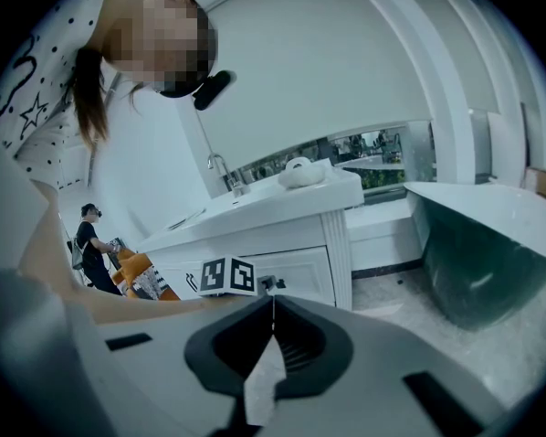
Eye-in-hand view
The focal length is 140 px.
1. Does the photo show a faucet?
yes
